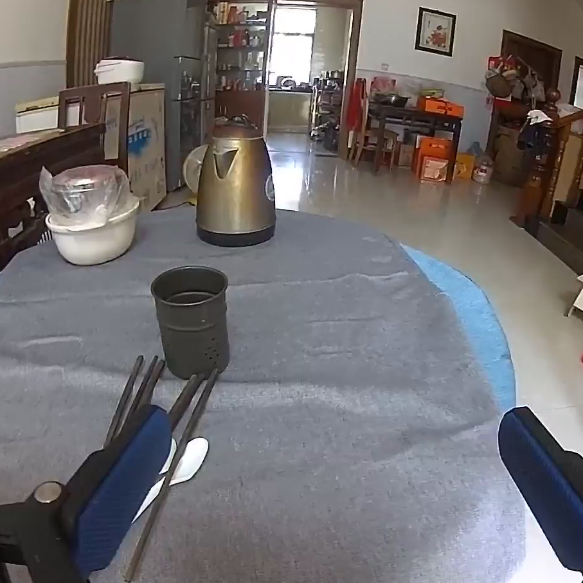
**Question:** Okay, and how long is the dark perforated utensil holder at (198,327), in mm? Roughly is fine.
**Answer:** 120

**Question:** How far from the dark perforated utensil holder at (198,327) is the dark chopstick at (206,394), in mm? Roughly is fine.
**Answer:** 71

**Question:** Which is at a greater distance from the camera, the plastic-wrapped bowl at (81,246) or the dark chopstick at (206,394)?
**Answer:** plastic-wrapped bowl

**Question:** nearer the camera? the dark perforated utensil holder at (198,327) or the spoon at (195,452)
**Answer:** spoon

